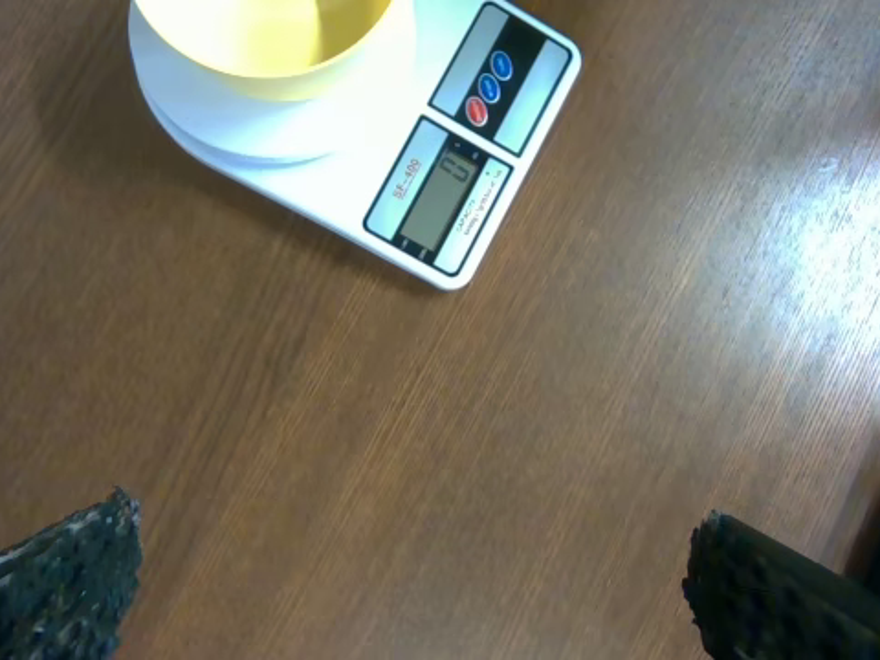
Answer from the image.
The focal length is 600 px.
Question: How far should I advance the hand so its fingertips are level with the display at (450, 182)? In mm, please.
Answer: 240 mm.

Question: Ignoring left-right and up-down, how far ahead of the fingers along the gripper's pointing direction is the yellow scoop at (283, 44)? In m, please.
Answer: 0.251 m.

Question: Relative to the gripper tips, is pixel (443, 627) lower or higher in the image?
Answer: Lower.

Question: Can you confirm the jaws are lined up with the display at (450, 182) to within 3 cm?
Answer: Yes.

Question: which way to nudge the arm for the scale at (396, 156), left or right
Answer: Left.

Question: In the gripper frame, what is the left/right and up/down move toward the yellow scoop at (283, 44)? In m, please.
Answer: Left by 0.069 m / up by 0.071 m.

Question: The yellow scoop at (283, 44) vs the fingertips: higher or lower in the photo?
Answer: Higher.

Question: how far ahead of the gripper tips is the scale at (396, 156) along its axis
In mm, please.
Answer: 242 mm.

